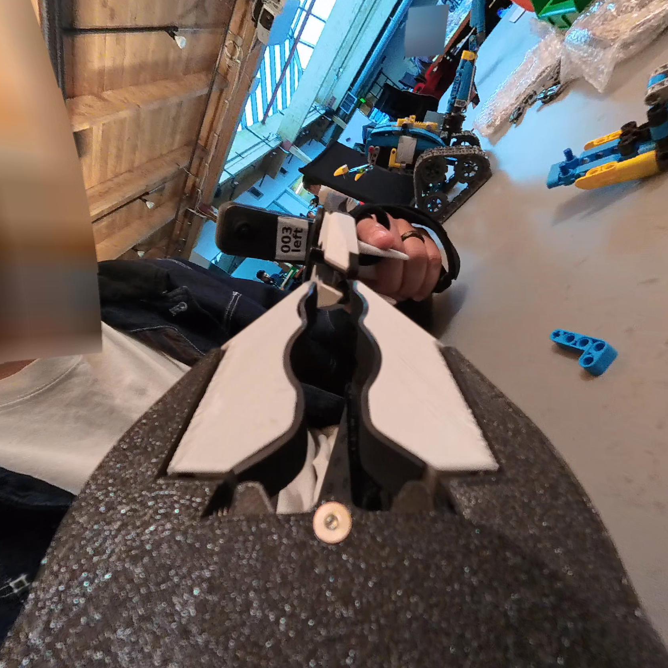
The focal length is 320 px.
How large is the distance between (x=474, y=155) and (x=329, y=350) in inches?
12.49

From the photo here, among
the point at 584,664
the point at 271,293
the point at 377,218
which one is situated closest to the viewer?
the point at 584,664

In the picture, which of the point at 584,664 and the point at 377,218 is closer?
the point at 584,664

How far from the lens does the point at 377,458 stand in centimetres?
7.3

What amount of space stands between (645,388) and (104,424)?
0.391m

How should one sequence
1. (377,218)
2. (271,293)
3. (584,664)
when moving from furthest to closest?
(271,293) → (377,218) → (584,664)

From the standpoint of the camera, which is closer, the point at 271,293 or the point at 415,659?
the point at 415,659

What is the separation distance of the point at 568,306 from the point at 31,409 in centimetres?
42.3

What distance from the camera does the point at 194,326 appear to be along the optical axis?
413 millimetres

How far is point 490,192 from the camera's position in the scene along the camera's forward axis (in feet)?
1.237

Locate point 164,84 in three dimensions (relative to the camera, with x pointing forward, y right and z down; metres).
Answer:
(3.848, -2.106, -3.118)

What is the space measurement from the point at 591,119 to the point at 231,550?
406 mm

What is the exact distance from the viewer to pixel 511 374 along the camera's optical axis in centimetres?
19.5

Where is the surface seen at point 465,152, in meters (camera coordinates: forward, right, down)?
(0.391, 0.166, -0.230)

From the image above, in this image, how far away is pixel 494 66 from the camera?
0.819 meters

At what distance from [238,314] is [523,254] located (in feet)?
1.113

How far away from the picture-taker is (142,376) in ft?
1.144

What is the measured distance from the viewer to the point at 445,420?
7.4 centimetres

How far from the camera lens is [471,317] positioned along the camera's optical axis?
0.264 m

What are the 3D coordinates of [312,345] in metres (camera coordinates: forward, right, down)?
(0.463, -0.031, 0.015)

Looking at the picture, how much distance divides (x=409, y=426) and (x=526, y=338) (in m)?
0.167

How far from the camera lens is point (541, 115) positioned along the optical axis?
374 millimetres

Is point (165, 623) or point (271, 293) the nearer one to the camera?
point (165, 623)
